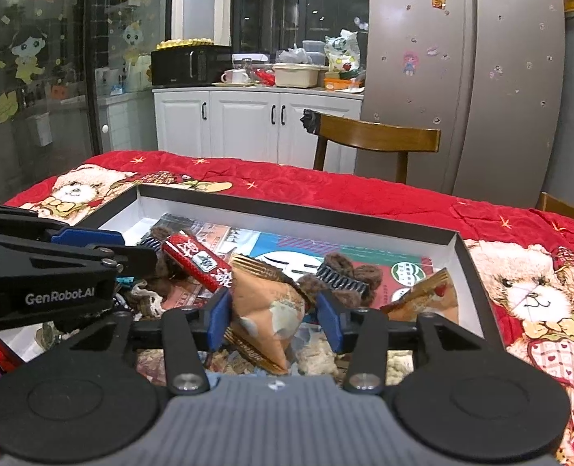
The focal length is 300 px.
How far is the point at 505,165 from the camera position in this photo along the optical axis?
104.3cm

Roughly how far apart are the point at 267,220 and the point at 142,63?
2081mm

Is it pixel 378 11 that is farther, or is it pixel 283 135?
pixel 283 135

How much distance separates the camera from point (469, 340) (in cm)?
7.0

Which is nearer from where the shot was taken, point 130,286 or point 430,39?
point 130,286

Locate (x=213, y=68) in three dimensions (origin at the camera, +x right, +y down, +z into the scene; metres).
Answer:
(-0.456, -1.034, 1.663)

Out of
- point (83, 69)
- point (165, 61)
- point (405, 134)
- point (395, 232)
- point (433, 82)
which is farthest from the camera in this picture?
point (165, 61)

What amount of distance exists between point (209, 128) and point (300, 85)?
0.614 meters

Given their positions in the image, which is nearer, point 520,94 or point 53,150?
point 520,94

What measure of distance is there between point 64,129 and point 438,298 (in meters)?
1.864

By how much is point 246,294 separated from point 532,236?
1.230 ft

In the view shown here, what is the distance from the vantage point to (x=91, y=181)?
40.3cm

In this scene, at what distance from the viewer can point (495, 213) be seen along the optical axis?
35.1 centimetres

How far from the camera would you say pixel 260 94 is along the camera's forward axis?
1572 mm

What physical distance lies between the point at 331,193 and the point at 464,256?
0.206 metres

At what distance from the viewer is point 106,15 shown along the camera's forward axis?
4.051ft

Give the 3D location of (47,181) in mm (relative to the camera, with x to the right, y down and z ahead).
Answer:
(-407, -83, 391)

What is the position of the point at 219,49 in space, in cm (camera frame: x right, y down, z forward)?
(-42.8, -118.4, 166.5)

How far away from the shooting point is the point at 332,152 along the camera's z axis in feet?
5.258

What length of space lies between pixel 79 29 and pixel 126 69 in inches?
20.36

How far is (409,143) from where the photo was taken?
0.872m

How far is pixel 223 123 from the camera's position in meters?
1.712

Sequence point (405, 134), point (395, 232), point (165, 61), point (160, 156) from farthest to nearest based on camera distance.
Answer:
point (165, 61) > point (405, 134) > point (160, 156) > point (395, 232)
